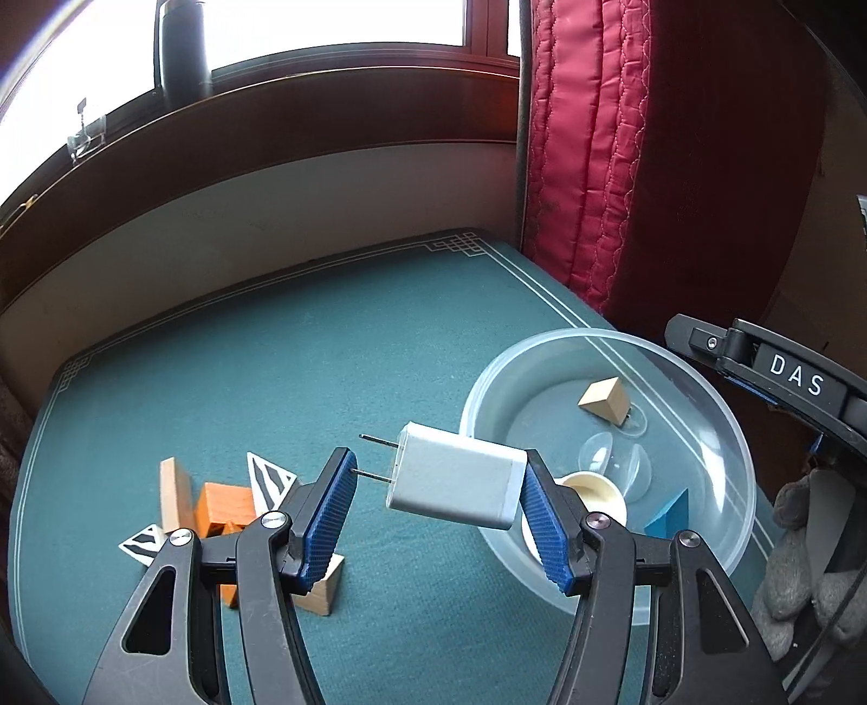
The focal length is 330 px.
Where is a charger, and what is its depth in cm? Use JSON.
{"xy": [447, 475], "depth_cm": 10.2}
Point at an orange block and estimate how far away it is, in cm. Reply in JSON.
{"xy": [221, 505], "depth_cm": 16.2}
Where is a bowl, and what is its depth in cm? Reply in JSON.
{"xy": [678, 439], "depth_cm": 21.4}
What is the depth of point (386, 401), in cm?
25.4
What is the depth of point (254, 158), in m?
0.300
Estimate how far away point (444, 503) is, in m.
0.099
